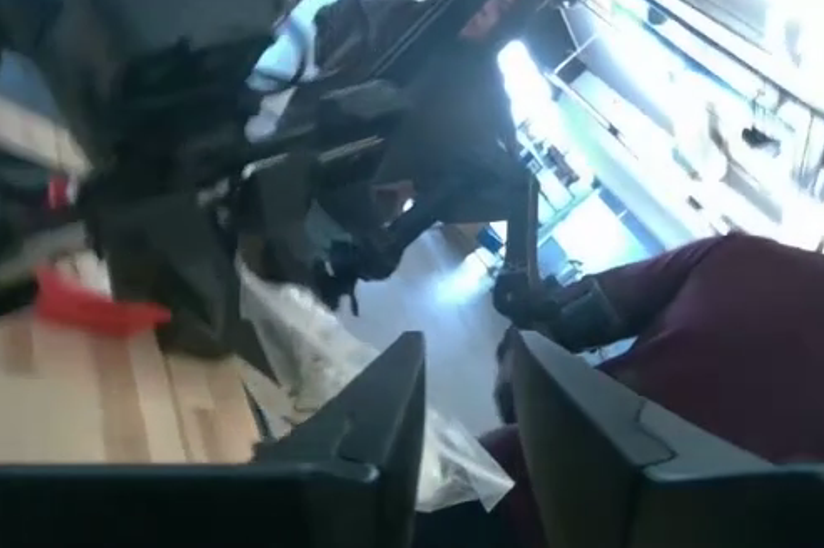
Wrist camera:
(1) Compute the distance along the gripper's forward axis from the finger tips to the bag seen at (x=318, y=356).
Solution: 6.7 centimetres ahead.
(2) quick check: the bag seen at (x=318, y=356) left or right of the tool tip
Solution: For the bag seen at (x=318, y=356), it's left.
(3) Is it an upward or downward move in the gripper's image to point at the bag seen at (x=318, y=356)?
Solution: Down, in the image.
